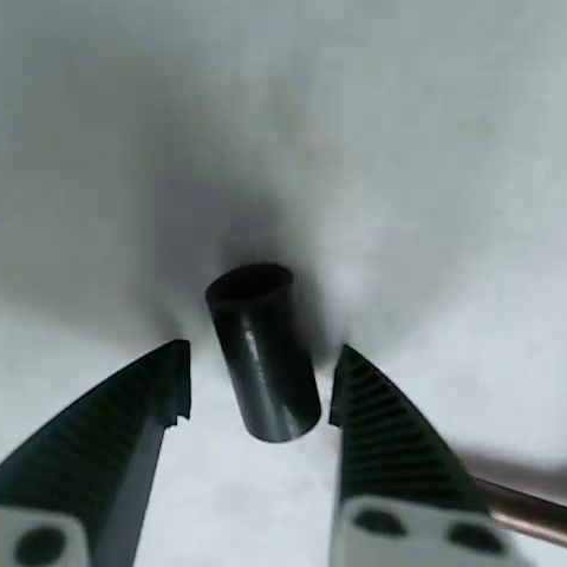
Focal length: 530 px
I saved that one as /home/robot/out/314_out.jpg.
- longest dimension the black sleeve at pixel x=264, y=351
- 39 mm
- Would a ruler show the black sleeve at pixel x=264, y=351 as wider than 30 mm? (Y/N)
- N
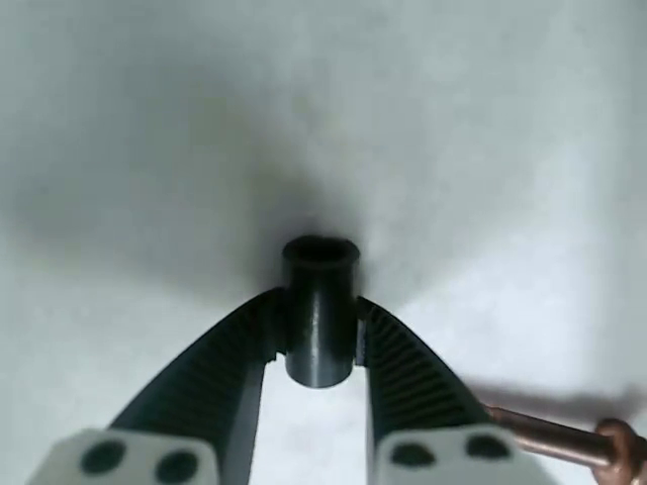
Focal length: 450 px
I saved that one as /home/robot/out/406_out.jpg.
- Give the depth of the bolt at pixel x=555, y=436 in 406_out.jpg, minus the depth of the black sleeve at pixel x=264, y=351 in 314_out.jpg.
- 25 mm
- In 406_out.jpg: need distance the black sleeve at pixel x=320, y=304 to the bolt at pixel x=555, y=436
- 82 mm
